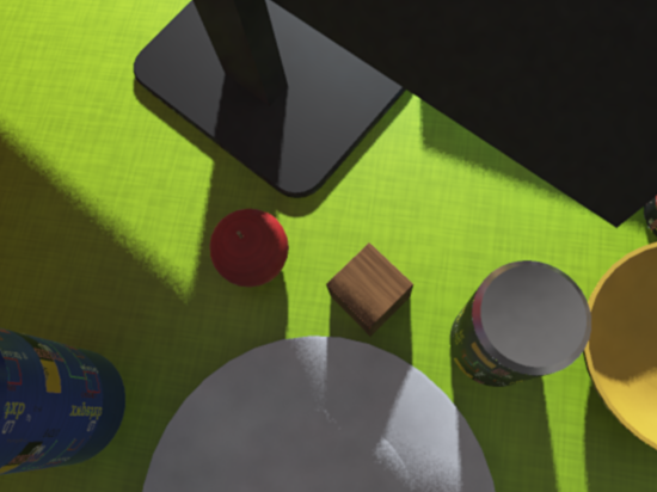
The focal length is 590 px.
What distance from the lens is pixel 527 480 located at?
1.387 feet

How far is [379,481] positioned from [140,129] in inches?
14.14

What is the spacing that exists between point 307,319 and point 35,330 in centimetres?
22.6

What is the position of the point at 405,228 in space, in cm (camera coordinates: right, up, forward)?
(6.3, 1.4, 48.3)

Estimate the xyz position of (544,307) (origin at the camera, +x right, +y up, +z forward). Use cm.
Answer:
(12.2, -3.5, 33.6)

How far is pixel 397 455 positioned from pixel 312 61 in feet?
1.104

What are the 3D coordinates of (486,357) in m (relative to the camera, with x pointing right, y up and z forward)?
(0.092, -0.065, 0.346)

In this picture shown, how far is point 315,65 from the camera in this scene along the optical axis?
52.3 centimetres

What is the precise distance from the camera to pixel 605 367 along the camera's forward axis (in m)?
0.429

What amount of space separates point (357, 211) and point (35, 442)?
0.284 m

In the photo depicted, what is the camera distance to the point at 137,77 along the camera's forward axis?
53.4cm

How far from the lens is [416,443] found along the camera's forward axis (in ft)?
1.401

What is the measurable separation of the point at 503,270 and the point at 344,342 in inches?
5.71

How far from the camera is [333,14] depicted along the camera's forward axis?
367mm

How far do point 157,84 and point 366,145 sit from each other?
19.8cm

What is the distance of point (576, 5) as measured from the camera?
0.233 meters

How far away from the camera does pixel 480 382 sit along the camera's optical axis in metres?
0.434

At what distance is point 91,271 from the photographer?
19.46 inches
